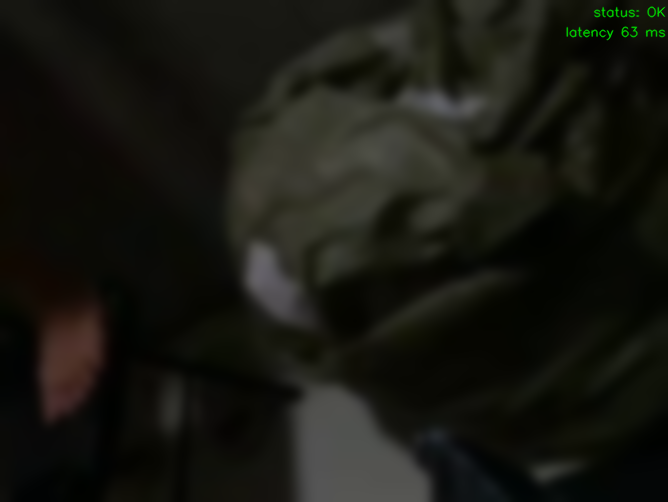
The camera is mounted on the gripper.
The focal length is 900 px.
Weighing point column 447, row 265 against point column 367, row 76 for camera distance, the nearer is point column 447, row 265.
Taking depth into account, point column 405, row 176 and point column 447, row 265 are 9.4 centimetres apart.
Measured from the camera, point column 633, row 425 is 96.8 centimetres away.
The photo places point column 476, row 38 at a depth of 98.3 centimetres.
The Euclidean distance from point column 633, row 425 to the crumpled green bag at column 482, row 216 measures 29.7 centimetres.
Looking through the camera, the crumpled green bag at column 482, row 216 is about 85.0 centimetres away.
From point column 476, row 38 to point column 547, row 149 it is 16.9 centimetres.
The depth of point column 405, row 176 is 88.8 centimetres.
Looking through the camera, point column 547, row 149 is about 88.2 centimetres away.
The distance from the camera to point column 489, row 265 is 88.9 centimetres.
